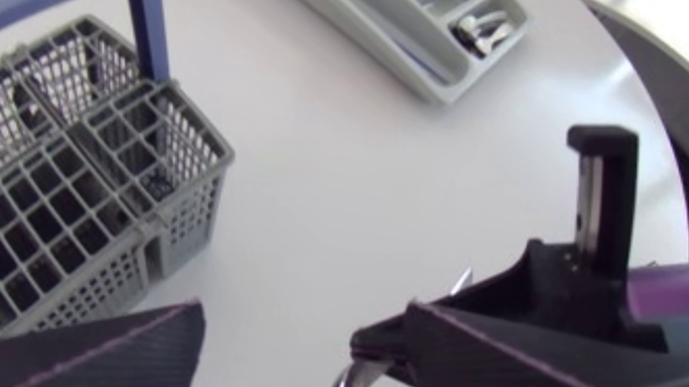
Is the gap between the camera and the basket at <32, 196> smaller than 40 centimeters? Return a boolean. true
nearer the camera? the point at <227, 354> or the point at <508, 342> point at <508, 342>
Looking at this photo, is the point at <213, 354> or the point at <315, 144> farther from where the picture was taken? point at <315, 144>
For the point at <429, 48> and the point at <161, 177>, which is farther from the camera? point at <429, 48>
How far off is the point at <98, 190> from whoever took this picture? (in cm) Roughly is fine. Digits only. 21
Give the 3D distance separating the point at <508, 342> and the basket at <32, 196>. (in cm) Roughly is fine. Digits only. 22
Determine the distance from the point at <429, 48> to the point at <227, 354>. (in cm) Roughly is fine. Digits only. 38
